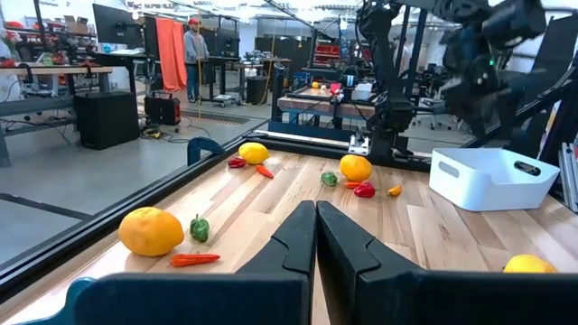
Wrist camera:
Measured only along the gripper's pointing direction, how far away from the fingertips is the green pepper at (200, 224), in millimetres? 249 millimetres
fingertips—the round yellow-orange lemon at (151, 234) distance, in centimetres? 29.4 centimetres
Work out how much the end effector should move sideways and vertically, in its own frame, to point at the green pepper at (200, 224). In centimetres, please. 13.4 centimetres to the left, 15.6 centimetres down
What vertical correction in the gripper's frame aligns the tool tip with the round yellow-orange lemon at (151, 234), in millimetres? 136 millimetres down
